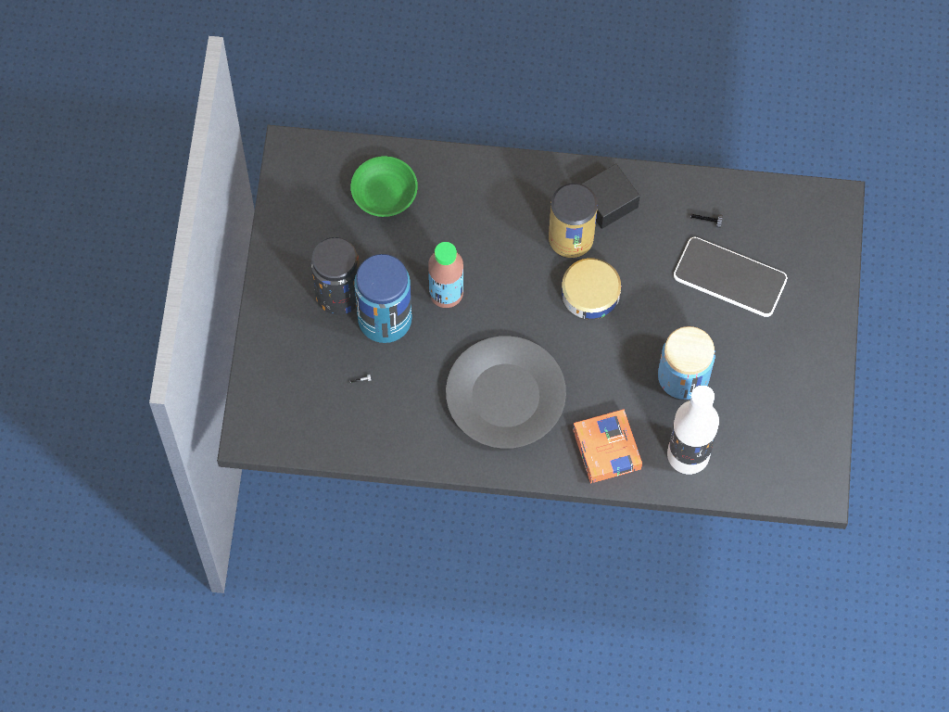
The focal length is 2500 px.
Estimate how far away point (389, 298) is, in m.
3.450
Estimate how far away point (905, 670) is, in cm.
408.1
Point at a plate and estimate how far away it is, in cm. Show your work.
Location: (505, 392)
Edge pixels: (446, 392), (565, 392)
Apparent size = 565 - 446 = 119 px
Physical size ~ 17.0 cm
Depth = focal length * physical size / apparent size = 2500 * 17.0 / 119 = 357.1 cm
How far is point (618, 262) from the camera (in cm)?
363.9
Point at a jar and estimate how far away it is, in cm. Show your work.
Location: (335, 275)
Edge pixels: (312, 276), (354, 276)
Apparent size = 354 - 312 = 42 px
Physical size ~ 5.9 cm
Depth = focal length * physical size / apparent size = 2500 * 5.9 / 42 = 351.2 cm
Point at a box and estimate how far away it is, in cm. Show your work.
Location: (607, 446)
Edge pixels: (597, 416), (617, 475)
Apparent size = sqrt((617 - 597)**2 + (475 - 416)**2) = 62 px
Physical size ~ 9.0 cm
Depth = focal length * physical size / apparent size = 2500 * 9.0 / 62 = 362.9 cm
